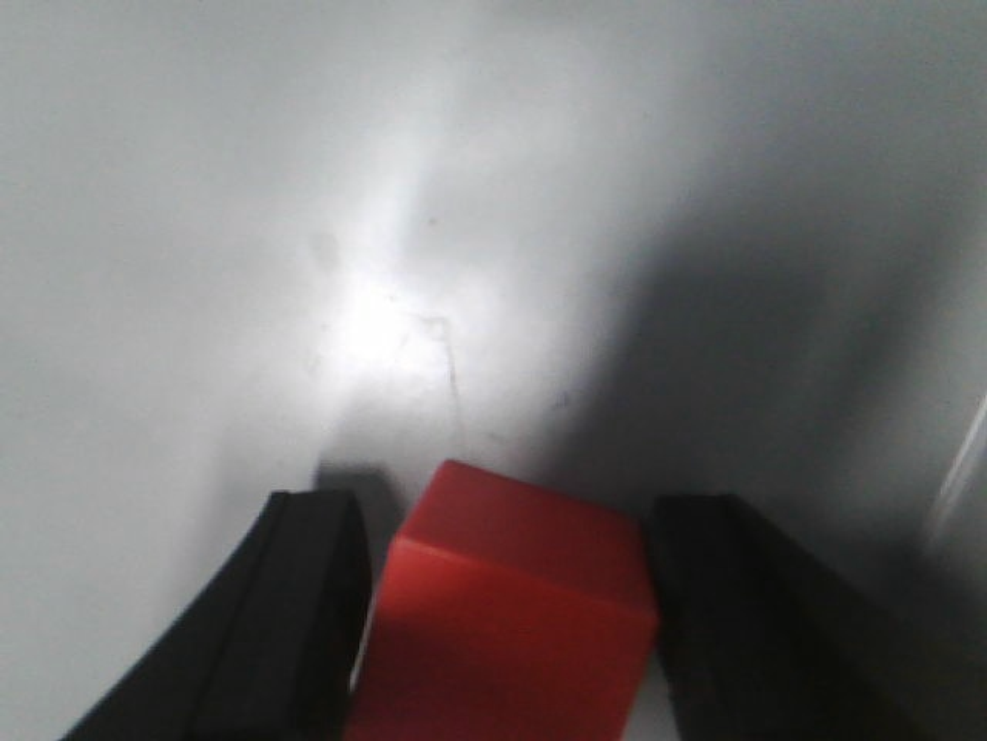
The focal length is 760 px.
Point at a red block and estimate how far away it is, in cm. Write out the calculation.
Location: (515, 618)
Edge pixels: (378, 595), (645, 660)
Size in pixels = √((645 − 378)² + (660 − 595)²) = 275 px
Real size ≈ 3.4 cm
Distance = focal length × real size ÷ size in pixels = 760 × 3.4 ÷ 275 = 9.4 cm
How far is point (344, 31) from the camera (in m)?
0.124
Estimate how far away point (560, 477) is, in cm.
13.0
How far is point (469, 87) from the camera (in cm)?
12.2
